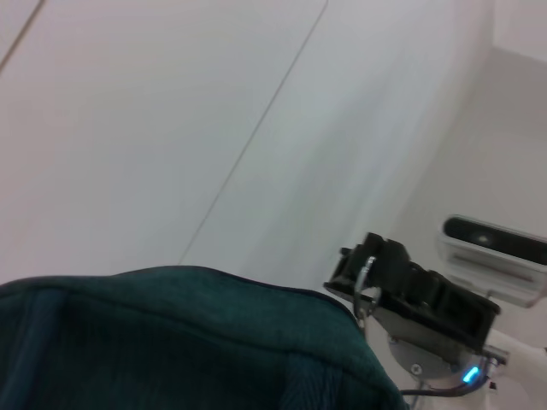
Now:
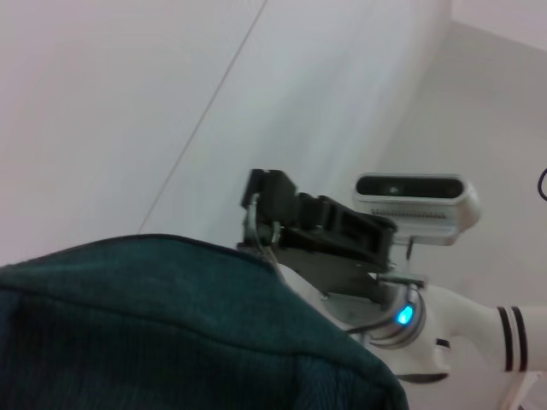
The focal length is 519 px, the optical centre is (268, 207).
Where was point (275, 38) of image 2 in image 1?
[317, 70]
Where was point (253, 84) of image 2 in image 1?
[295, 114]
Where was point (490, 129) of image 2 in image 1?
[533, 156]
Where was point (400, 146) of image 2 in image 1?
[440, 172]
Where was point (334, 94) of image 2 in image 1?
[374, 122]
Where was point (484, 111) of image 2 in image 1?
[526, 138]
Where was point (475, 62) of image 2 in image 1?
[517, 89]
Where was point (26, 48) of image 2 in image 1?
[88, 87]
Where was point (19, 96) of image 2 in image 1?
[80, 131]
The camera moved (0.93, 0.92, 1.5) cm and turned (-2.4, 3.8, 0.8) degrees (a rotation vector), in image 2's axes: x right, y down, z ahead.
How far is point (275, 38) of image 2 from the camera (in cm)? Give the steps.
Match in image 1: (317, 70)
Lens distortion: small
With the camera's turn undone = (317, 70) rotated by (2.4, -3.8, -0.8) degrees = (281, 47)
Parallax in y = 47 − 38 = 9 px, too small to triangulate
Depth ≈ 81.7 cm
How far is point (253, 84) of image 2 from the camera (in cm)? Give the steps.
Match in image 1: (295, 114)
Lens distortion: small
With the camera's turn undone = (295, 114) rotated by (2.4, -3.8, -0.8) degrees = (259, 91)
Parallax in y = 91 − 84 = 7 px, too small to triangulate
Depth ≈ 82.1 cm
